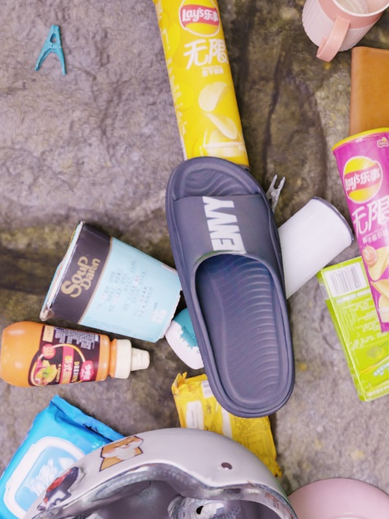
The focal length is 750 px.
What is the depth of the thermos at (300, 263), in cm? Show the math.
Edge pixels: (177, 355), (341, 214)
Actual size parallel to the image plane ≈ 23.2 cm
Apparent size = √((341 - 177)² + (355 - 214)²) = 216 px
Depth = focal length · actual size / apparent size = 750 · 23.2 / 216 = 80.6 cm
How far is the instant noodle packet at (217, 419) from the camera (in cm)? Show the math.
Edge pixels: (177, 374), (280, 478)
Actual size parallel to the image plane ≈ 15.6 cm
Apparent size = √((280 - 177)² + (478 - 374)²) = 146 px
Depth = focal length · actual size / apparent size = 750 · 15.6 / 146 = 80.1 cm
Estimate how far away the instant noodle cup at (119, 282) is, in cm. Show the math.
Edge pixels: (57, 267), (171, 321)
Actual size parallel to the image plane ≈ 12.9 cm
Apparent size = √((171 - 57)² + (321 - 267)²) = 126 px
Depth = focal length · actual size / apparent size = 750 · 12.9 / 126 = 76.8 cm
